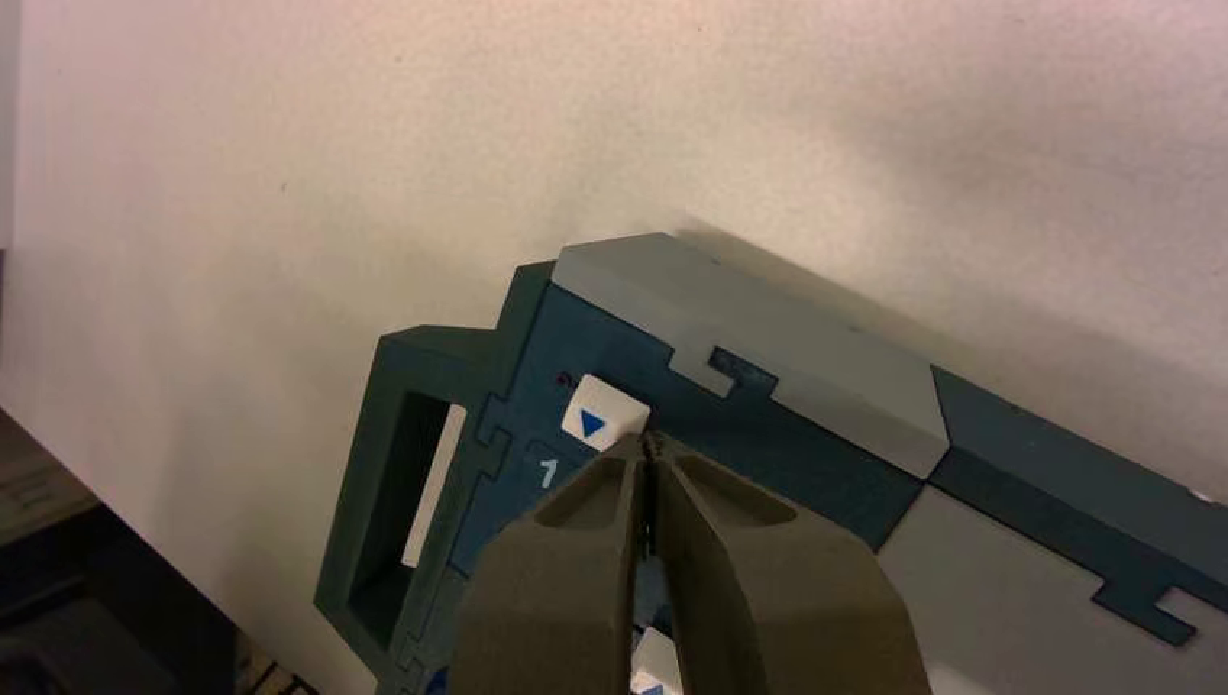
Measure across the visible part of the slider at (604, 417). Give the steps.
True span ≈ 1.6 cm
Endpoints: (589, 445), (619, 391)
Span in the image = √((619 − 589)² + (445 − 391)²) = 62 px
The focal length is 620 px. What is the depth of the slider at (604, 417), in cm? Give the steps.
Distance from the camera = focal length × true span / span in the image = 620 × 1.6 / 62 = 16.0 cm
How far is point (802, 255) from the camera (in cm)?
21.6
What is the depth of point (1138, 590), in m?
0.121
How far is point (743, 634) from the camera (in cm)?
7.1
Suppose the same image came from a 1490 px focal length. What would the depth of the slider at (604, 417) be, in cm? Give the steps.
Distance from the camera = focal length × true span / span in the image = 1490 × 1.6 / 62 = 38.5 cm
